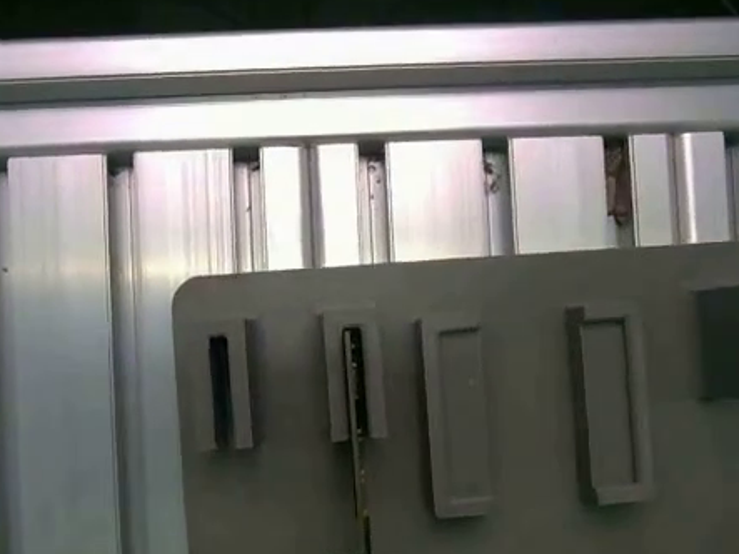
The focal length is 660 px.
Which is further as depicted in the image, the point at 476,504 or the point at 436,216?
the point at 436,216

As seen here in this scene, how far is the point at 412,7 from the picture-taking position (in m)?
1.101

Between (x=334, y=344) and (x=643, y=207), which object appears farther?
(x=643, y=207)

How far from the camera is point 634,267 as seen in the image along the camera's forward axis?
211 millimetres

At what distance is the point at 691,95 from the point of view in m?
0.227

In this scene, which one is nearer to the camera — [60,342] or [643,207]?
[60,342]

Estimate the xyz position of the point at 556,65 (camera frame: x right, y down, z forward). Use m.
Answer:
(0.060, -0.067, 0.223)

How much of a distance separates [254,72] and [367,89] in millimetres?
37

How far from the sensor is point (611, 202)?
0.223 m

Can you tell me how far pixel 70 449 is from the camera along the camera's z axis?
0.195 m

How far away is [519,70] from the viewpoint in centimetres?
22.3

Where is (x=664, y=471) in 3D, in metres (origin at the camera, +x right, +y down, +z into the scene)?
(0.090, 0.060, 0.205)

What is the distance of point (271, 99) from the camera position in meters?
0.215

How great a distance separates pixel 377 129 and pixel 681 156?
9.9 cm

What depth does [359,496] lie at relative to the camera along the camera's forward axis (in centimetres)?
18.5

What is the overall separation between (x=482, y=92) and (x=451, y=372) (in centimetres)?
9.2

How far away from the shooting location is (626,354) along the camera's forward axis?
0.647 feet

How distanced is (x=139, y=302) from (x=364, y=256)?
2.85 inches

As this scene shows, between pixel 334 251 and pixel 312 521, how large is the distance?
0.083m

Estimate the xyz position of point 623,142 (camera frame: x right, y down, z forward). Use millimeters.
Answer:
(82, -43, 226)

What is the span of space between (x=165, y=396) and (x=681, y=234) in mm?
173
